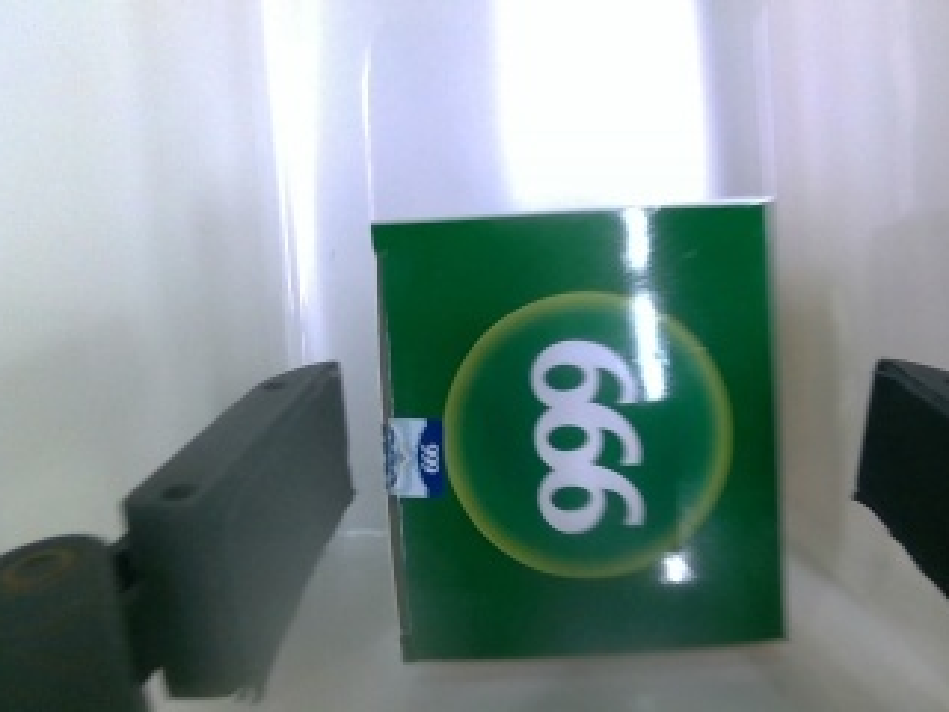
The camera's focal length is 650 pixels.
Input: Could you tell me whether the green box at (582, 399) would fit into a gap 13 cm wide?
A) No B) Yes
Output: B)
